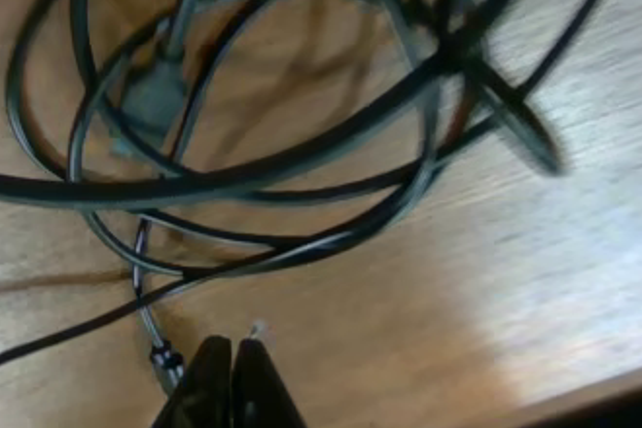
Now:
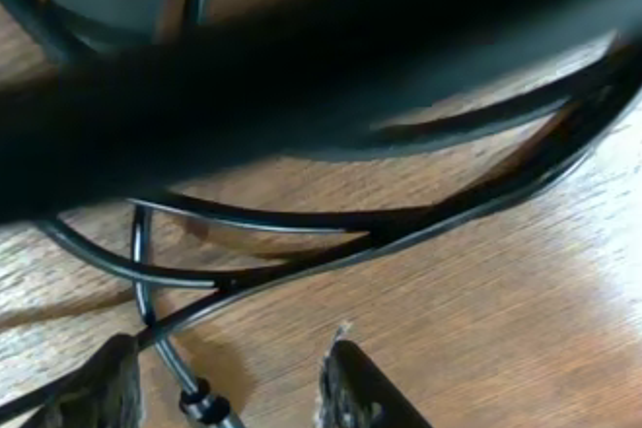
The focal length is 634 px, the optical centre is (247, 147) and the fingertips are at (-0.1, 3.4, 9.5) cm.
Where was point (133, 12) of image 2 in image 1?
[160, 120]
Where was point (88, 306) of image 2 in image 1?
[100, 279]
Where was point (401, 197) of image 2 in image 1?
[302, 231]
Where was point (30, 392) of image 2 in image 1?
[51, 335]
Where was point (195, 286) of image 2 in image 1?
[170, 274]
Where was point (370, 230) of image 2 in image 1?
[276, 248]
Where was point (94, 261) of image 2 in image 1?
[113, 249]
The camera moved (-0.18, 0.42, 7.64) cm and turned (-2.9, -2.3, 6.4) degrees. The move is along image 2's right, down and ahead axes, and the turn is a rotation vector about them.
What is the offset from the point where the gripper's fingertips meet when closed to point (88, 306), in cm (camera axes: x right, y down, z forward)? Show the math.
In image 1: (100, 279)
Lens distortion: small
Corrected for the turn = (100, 279) rotated by (2.9, 2.3, -6.4) degrees = (141, 259)
Disparity in x = 141 - 88 = 53 px
Pixels from centre = 141 - 247 = -106 px
Depth = (focal length * move right - pixels from centre * move ahead) / disparity = (634 * (-0.18) - (-106) * 7.64) / 53 = (-114.12 - (-809.84)) / 53 = 695.72 / 53 = 13.1 cm
Right of the camera = (x - centre x) * depth / focal length = (88 - 247) * 13.1 / 634 = -3.3 cm
Down from the camera = (y - centre y) * depth / focal length = (306 - 147) * 13.1 / 634 = 3.3 cm
Offset = (right, down, depth) - fingertips = (-3.3, 3.3, 13.1) - (-0.1, 3.4, 9.5) = (-3.2, -0.1, 3.6) cm
Between the fingers? no
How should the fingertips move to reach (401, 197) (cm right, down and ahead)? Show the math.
In image 1: (302, 231)
Lens distortion: small
Corrected for the turn = (302, 231) rotated by (2.9, 2.3, -6.4) degrees = (335, 191)
Disparity in x = 335 - 401 = -66 px
Pixels from centre = 335 - 247 = 88 px
Depth = (focal length * move right - pixels from centre * move ahead) / disparity = (634 * (-0.18) - 88 * 7.64) / (-66) = (-114.12 - 672.32) / (-66) = -786.44 / (-66) = 11.9 cm
Right of the camera = (x - centre x) * depth / focal length = (401 - 247) * 11.9 / 634 = 2.9 cm
Down from the camera = (y - centre y) * depth / focal length = (197 - 147) * 11.9 / 634 = 0.9 cm
Offset = (right, down, depth) - fingertips = (2.9, 0.9, 11.9) - (-0.1, 3.4, 9.5) = (3.0, -2.5, 2.4) cm
Between the fingers? no
